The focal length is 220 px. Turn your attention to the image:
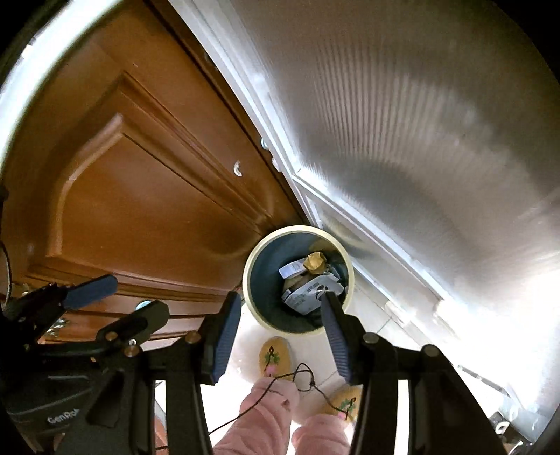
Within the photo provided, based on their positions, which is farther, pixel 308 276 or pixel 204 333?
pixel 308 276

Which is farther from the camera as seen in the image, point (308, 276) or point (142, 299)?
point (308, 276)

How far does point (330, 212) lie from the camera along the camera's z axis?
0.286 metres

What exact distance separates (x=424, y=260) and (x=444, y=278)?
28 millimetres

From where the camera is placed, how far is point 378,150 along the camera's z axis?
11.7cm

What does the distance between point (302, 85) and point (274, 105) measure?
52mm

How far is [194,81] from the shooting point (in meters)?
0.156

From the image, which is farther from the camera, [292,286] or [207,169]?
[292,286]

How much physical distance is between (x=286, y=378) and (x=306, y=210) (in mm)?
519

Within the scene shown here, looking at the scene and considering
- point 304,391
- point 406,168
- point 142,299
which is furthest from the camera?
point 304,391

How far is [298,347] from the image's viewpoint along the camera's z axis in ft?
2.017

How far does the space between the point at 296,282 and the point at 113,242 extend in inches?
19.47

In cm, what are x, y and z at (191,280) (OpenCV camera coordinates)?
(-17.6, 8.0, 39.3)

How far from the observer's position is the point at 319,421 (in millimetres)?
443

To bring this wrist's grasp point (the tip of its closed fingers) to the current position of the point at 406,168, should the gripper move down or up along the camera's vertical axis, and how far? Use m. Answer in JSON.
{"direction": "up", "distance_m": 0.080}

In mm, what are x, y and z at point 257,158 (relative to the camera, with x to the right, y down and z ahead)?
(-35, -121, 298)

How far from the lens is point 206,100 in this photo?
18.2 cm

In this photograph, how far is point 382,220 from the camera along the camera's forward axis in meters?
0.201

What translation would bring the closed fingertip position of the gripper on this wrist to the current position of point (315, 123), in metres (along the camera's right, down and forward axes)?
(0.026, -0.127, 0.019)

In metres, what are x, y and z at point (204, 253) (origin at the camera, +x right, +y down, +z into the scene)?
(-0.138, 0.025, 0.375)

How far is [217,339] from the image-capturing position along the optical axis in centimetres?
7.8

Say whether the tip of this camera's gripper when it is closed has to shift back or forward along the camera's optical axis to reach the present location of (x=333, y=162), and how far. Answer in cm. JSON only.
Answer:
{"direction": "forward", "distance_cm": 6.0}

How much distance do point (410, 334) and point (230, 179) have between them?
24.76 inches

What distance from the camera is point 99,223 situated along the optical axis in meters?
0.180

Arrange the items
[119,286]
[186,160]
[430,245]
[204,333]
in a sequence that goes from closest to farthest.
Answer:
[204,333], [430,245], [186,160], [119,286]

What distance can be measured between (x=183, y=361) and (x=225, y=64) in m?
0.183

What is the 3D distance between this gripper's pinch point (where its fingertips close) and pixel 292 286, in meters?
0.497
